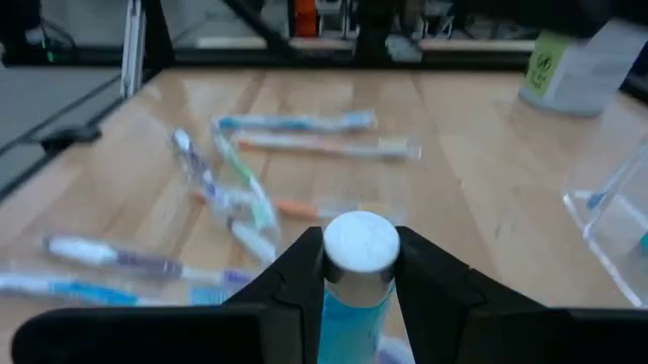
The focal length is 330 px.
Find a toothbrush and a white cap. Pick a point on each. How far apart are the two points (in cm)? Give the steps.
Toothbrush: pixel (356, 121), depth ≈ 39.0 cm
White cap: pixel (360, 236), depth ≈ 9.4 cm
Offset across the image ≈ 9.3 cm
Depth offset = 39.0 − 9.4 = 29.6 cm
Distance = √(offset across the image² + depth offset²) = √(9.3² + 29.6²) = 31.0 cm
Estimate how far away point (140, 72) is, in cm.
49.5
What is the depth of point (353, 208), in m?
0.286
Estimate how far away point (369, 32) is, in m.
0.530
